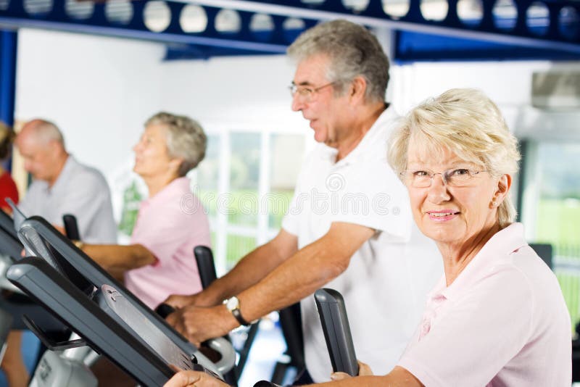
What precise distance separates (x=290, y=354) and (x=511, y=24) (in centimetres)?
327

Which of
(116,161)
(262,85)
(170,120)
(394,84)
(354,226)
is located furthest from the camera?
(116,161)

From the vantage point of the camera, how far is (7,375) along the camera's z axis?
4344 millimetres

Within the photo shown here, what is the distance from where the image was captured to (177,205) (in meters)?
2.90

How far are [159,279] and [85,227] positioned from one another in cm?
78

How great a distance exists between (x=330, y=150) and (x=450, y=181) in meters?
1.08

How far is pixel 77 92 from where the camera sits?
10.5m

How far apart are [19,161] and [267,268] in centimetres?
789

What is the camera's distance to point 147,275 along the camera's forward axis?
2.92m

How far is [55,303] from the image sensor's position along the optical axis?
41.7 inches

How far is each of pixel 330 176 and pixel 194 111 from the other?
8132 millimetres

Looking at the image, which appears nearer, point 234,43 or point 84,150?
point 234,43

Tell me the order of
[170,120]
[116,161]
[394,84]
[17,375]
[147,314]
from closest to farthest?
1. [147,314]
2. [170,120]
3. [17,375]
4. [394,84]
5. [116,161]

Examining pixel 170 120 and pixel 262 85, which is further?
pixel 262 85

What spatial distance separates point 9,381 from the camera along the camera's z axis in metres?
4.36

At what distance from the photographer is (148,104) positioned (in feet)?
35.6

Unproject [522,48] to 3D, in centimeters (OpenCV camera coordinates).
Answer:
(204, -127, 637)

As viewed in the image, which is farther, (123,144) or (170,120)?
(123,144)

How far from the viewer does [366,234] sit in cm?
208

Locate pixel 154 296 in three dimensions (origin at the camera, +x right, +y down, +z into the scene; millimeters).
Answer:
(-541, 413, 2906)

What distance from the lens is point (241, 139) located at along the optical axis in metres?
9.79

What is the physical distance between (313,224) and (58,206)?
1756 millimetres

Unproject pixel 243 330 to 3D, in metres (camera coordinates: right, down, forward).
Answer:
(-0.34, 1.02, 5.41)
